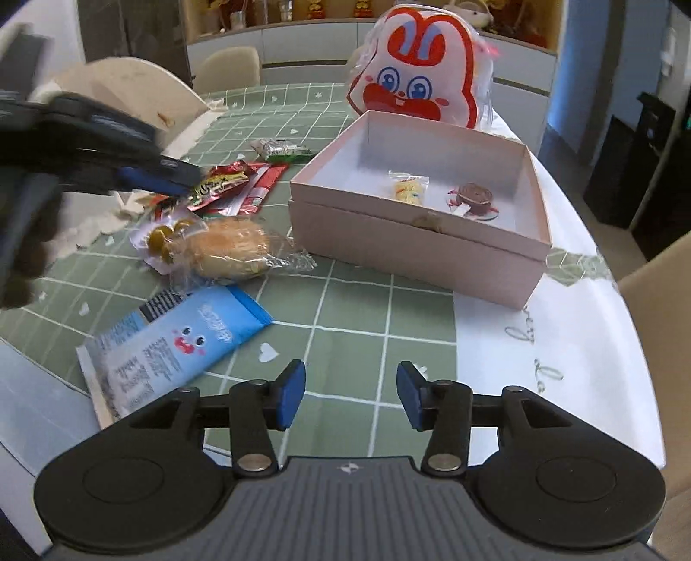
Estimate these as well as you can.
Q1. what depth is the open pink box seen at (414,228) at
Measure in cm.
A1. 22.1 centimeters

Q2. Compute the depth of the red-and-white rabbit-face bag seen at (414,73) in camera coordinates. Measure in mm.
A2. 350 millimeters

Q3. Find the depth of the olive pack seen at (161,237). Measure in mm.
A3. 267 millimeters

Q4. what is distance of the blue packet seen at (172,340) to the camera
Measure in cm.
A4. 20.0 centimeters

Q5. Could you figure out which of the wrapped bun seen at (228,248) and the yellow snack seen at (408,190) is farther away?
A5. The yellow snack

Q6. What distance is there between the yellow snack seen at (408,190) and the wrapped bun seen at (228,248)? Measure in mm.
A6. 182 millimeters

